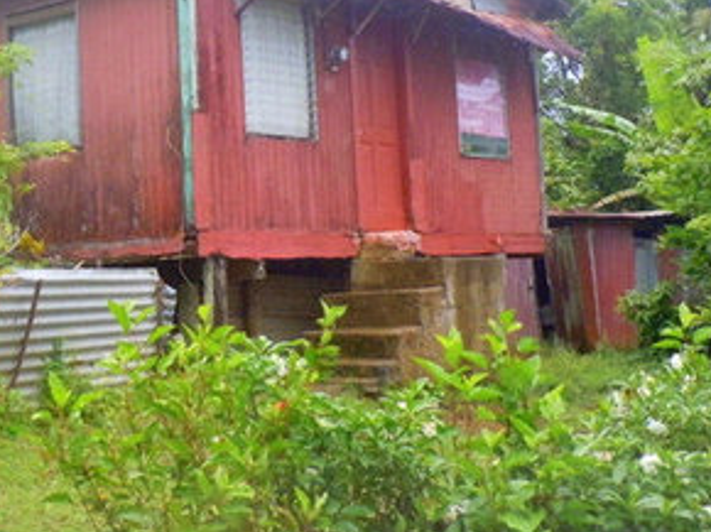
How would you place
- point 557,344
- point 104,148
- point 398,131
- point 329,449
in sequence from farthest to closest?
point 557,344 → point 398,131 → point 104,148 → point 329,449

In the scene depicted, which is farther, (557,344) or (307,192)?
(557,344)

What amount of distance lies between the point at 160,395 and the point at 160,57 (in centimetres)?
781

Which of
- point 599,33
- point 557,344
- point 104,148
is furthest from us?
point 599,33

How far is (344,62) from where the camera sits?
477 inches

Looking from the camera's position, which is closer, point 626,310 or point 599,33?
point 626,310

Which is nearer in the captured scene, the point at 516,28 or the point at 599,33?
the point at 516,28

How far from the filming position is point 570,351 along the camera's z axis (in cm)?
1679

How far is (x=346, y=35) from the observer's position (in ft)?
40.0

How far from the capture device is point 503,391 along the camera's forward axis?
335cm

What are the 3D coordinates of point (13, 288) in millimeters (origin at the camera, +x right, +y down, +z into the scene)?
(-2227, 152, 8206)

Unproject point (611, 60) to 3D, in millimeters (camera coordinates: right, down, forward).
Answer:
(5535, -4520, 28608)

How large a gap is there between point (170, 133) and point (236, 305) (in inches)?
76.6

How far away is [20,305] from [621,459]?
552 centimetres

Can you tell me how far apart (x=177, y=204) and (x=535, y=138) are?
6.27 meters

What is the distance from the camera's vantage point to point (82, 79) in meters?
11.0

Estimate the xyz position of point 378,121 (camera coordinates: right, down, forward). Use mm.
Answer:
(224, -1420, 12608)

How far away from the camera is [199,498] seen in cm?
278

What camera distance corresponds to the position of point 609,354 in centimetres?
1628

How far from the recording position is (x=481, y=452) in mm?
3246

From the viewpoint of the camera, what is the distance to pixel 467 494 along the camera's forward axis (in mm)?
3098

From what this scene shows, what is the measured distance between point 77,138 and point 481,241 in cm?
492

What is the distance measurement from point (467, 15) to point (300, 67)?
1.72 metres
